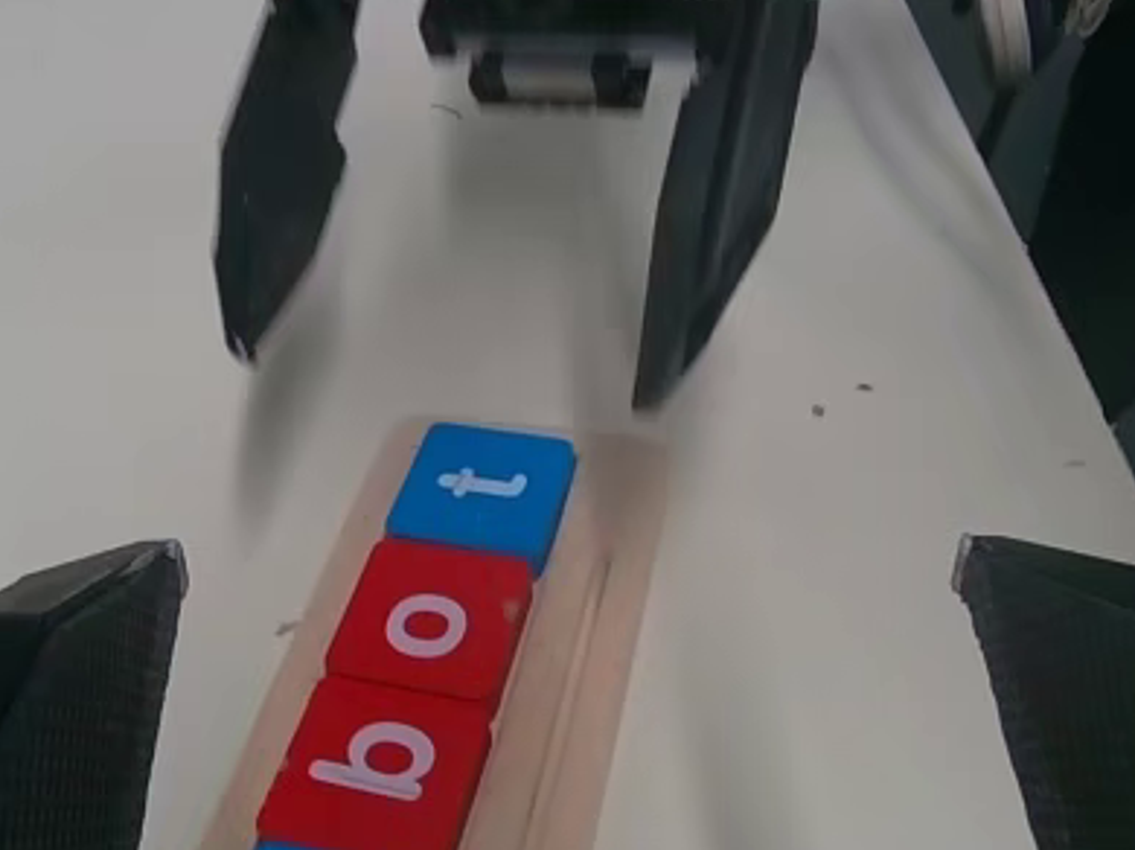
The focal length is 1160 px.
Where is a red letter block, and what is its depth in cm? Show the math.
Position in the image: (385, 761)
Opposite edges: (288, 750), (471, 798)
Size in the image = sqrt((471 - 288)^2 + (798 - 750)^2) = 189 px
Real size: about 3.0 cm
Distance = focal length * real size / size in the image = 1160 * 3.0 / 189 = 18.4 cm
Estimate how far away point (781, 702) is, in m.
0.198
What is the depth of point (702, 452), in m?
0.240
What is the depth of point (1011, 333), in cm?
26.2
